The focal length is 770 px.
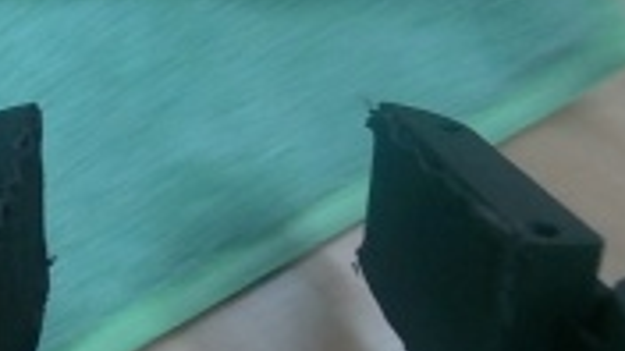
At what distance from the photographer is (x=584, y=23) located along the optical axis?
0.143 m

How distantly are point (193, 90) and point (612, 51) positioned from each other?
0.075 m

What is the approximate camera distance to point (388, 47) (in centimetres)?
14.0

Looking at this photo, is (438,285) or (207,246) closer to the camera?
(438,285)

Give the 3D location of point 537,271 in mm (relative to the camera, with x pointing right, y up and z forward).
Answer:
(20, -9, 77)

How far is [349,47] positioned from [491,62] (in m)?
0.023

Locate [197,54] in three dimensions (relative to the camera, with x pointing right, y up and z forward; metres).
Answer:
(-0.021, 0.022, 0.137)

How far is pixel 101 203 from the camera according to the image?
0.403 ft

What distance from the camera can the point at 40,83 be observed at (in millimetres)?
131

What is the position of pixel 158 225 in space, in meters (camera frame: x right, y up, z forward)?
(-0.027, -0.009, 0.133)

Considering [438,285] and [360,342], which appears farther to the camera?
[360,342]

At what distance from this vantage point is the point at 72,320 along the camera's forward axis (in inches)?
4.90

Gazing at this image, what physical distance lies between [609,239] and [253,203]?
0.059 meters

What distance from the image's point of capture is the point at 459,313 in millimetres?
85

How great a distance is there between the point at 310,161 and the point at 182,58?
3.1 centimetres

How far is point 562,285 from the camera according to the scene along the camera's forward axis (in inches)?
3.07

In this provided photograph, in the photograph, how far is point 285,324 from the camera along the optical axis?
0.130 m

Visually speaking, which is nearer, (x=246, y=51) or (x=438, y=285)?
(x=438, y=285)

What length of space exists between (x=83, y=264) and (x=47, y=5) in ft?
0.173

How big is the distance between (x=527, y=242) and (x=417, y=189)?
1.7 cm

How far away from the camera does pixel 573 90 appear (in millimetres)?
143
